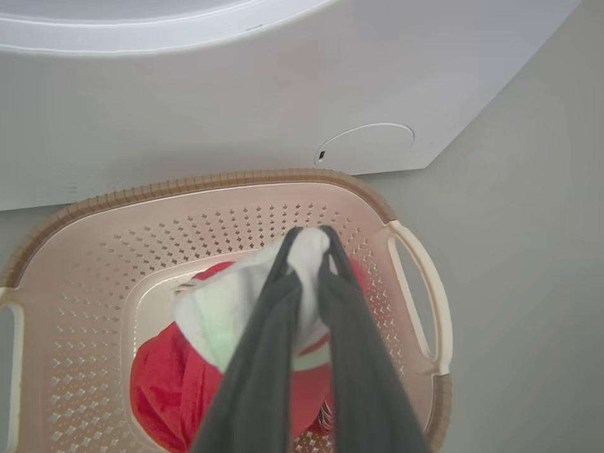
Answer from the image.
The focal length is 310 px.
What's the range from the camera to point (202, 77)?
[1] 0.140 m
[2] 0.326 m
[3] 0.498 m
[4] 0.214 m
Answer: 4
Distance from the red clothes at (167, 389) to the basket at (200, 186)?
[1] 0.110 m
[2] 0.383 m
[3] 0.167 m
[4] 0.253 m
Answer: 3
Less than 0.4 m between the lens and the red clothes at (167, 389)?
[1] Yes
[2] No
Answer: 1
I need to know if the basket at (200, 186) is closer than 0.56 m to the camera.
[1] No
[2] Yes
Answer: 2
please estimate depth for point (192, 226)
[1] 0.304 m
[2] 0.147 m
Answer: 1
